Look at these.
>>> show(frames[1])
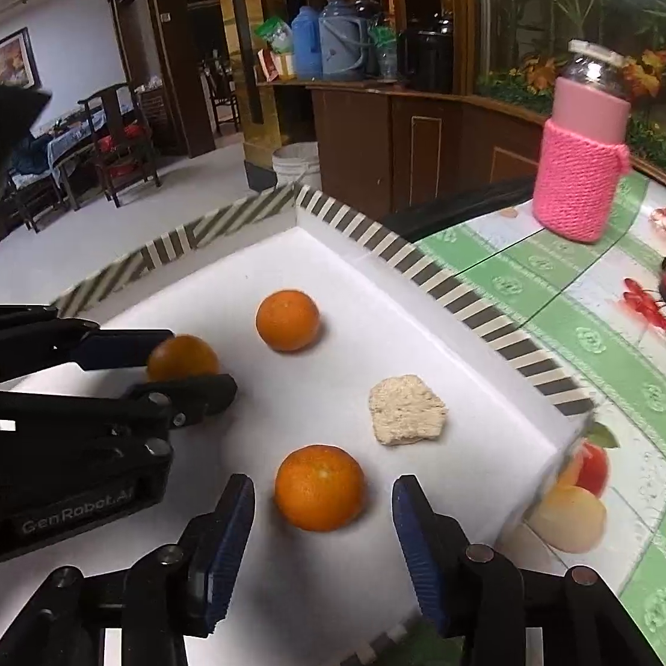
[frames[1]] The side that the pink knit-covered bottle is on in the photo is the right.
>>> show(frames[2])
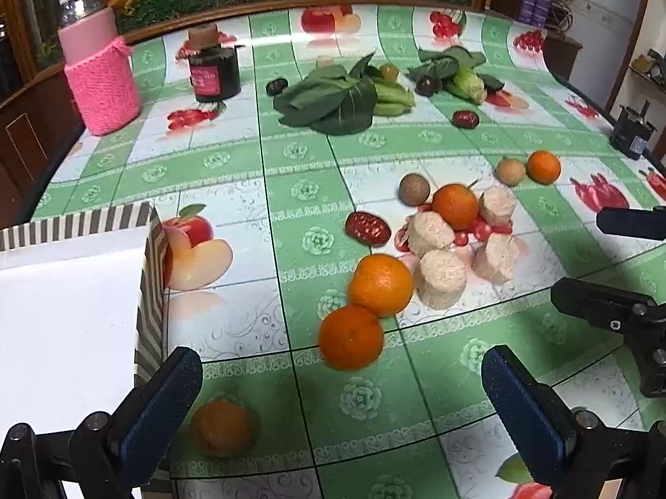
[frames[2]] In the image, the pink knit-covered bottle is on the left.
